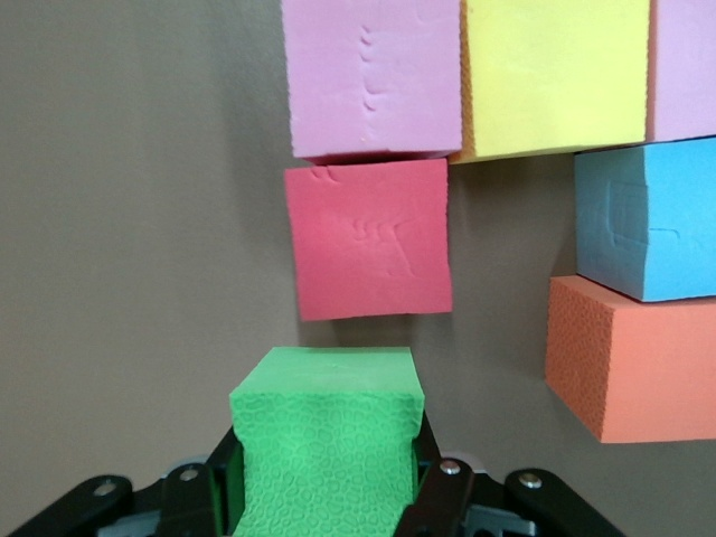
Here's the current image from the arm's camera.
Say the depth of pixel 10,292. (in inches)
Roughly 9.3 inches.
Give me the depth of pixel 85,508. (in inches)
Somewhere near 3.9 inches.
is pixel 420,431 nearer to camera compared to pixel 584,280
True or false?
True.
What depth would a depth sensor at the camera report for pixel 262,147 in inches?
About 8.6 inches from the camera.
Measure how far pixel 457,329 and pixel 262,147 are from each other. (in inches)
Around 5.5 inches, point to point.
depth from camera for pixel 457,329
(in inches)
Around 9.2 inches.
How much distance separates the camera from pixel 274,245 in inches?
Somewhere near 9.0 inches.
